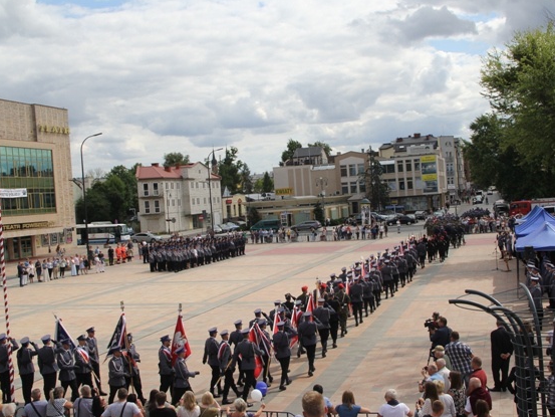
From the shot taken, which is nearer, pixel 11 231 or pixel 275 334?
pixel 275 334

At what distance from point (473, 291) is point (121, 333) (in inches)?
332

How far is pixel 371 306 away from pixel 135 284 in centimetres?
1591

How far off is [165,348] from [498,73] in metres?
27.6

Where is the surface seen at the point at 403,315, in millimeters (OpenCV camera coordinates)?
(3902, 3284, 20363)

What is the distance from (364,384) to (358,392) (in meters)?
0.57

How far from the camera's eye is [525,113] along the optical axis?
30526mm

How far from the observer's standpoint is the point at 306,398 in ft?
16.7

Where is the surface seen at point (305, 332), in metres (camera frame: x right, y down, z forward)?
(0.62, 2.70, 14.47)

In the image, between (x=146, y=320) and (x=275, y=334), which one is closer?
(x=275, y=334)

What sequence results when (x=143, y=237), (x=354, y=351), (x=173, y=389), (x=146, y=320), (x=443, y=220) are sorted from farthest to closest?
(x=143, y=237) → (x=443, y=220) → (x=146, y=320) → (x=354, y=351) → (x=173, y=389)

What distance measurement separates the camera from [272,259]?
42188 millimetres

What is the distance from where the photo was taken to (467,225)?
5257 centimetres

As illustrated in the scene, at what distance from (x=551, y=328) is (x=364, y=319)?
6049 millimetres

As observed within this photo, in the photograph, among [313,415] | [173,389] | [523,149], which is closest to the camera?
[313,415]

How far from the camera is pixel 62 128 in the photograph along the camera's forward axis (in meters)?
63.6

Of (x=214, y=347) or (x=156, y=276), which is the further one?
(x=156, y=276)

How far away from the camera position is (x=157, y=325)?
21662 millimetres

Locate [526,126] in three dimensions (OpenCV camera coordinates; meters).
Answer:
(11.63, -3.85, 30.77)

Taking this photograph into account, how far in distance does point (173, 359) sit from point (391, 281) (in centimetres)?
1274

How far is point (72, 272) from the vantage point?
135 feet

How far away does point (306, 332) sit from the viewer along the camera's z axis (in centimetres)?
1446

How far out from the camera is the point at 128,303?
2689 centimetres
